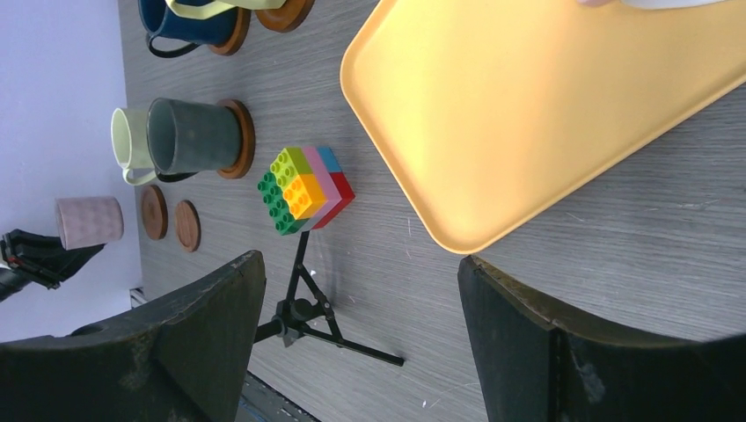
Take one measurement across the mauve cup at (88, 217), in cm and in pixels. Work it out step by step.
Real span ~ 8.4 cm
Edges: (86, 197), (93, 245)
Span in pixels = sqrt((93 - 86)**2 + (245 - 197)**2) = 49 px
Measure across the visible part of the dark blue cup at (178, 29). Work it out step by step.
Real span ~ 10.1 cm
Edges: (146, 29), (233, 29)
Span in pixels = 233 - 146 = 87 px
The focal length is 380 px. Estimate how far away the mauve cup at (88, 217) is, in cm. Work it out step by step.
Distance from the camera = focal length * real span / span in pixels = 380 * 8.4 / 49 = 65.1 cm
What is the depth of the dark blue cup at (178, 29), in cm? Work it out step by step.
Distance from the camera = focal length * real span / span in pixels = 380 * 10.1 / 87 = 44.1 cm
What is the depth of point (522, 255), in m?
0.284
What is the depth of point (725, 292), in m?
0.211
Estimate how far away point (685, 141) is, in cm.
21.5
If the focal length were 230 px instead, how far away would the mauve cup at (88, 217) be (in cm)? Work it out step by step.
Distance from the camera = focal length * real span / span in pixels = 230 * 8.4 / 49 = 39.4 cm
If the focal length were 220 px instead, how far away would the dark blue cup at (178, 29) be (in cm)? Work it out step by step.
Distance from the camera = focal length * real span / span in pixels = 220 * 10.1 / 87 = 25.5 cm
